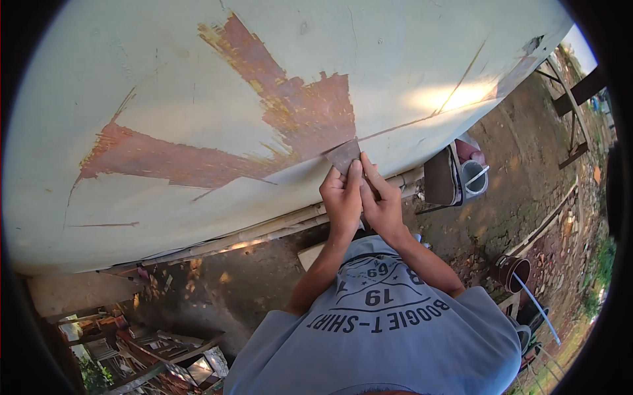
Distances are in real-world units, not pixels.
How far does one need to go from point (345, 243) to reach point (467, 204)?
165.8 centimetres

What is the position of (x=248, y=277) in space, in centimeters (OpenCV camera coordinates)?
(-66.4, 84.7, 181.0)

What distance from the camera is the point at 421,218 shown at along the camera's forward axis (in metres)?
1.51

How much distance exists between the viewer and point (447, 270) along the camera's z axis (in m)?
0.33

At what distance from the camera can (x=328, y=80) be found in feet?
0.50

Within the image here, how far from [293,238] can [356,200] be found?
1.45m

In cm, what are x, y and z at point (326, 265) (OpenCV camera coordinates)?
(2.2, 13.7, 36.2)

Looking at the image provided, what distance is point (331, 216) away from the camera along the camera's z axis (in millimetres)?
338

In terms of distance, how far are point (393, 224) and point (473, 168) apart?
99.5 cm

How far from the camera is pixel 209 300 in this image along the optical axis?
6.379 ft

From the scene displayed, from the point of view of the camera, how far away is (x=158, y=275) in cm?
212.8

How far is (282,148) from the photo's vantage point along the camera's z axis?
0.27 meters

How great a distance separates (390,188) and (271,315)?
334 mm

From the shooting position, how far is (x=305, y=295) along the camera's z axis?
1.264 feet

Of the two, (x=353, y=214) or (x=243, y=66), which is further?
(x=353, y=214)

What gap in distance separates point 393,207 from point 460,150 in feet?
3.48

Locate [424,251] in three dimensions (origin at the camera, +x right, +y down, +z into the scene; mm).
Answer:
(212, 116, 340)

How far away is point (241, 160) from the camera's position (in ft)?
0.84

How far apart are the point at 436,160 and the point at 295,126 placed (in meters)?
0.89
